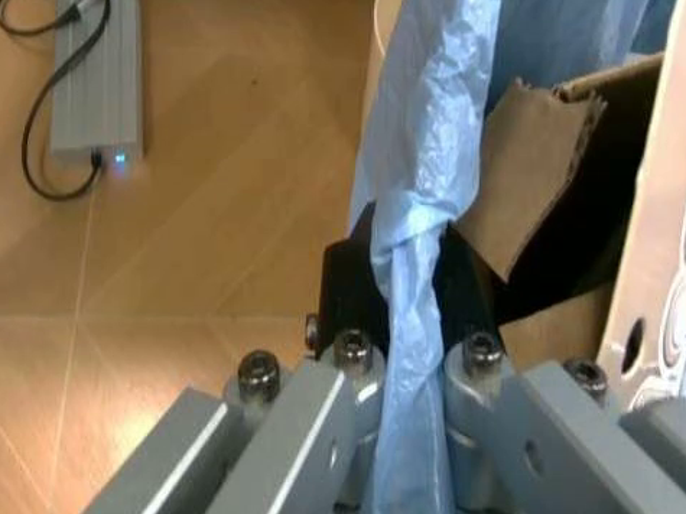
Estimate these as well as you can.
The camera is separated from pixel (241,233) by 79.1 centimeters.
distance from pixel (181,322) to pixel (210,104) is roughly 30.1 centimeters
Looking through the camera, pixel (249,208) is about 80.5 centimeters away.
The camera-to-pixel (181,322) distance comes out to 73.9 centimeters.
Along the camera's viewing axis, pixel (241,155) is 82.8 centimeters out.
